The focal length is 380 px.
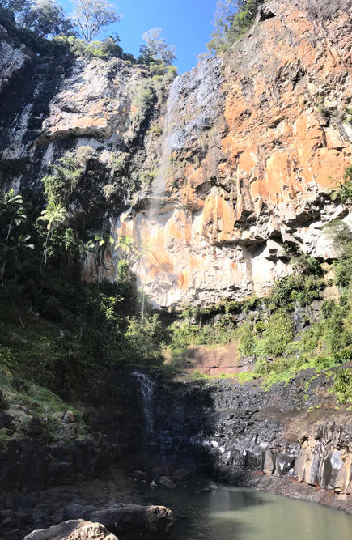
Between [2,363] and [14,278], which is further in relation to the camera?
[14,278]

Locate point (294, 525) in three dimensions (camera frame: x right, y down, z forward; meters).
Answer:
(2.78, 5.98, 9.07)

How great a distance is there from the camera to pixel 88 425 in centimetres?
1285

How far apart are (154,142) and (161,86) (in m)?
6.29

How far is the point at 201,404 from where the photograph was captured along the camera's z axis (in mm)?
18073

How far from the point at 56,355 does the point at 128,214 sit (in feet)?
48.9

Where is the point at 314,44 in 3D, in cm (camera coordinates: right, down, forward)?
(761, -1244, 2029)

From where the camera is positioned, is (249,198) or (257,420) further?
(249,198)

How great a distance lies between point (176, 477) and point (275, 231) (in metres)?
14.4

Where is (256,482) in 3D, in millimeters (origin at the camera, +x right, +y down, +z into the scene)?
(2716, 7104, 12895)

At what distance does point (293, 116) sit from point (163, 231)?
1206 centimetres

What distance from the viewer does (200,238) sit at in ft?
86.6

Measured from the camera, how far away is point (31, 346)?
17.4 metres

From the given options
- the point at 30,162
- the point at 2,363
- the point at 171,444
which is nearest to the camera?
the point at 2,363

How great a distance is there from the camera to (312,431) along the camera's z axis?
12410 mm

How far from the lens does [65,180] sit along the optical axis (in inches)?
1141

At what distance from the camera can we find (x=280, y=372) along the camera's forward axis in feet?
58.3

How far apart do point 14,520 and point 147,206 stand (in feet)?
77.7

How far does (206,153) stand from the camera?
25621mm

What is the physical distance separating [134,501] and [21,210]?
19.3 meters

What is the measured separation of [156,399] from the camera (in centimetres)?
1957

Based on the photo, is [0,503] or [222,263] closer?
[0,503]

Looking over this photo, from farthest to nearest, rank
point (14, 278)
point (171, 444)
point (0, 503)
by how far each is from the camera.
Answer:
point (14, 278) → point (171, 444) → point (0, 503)
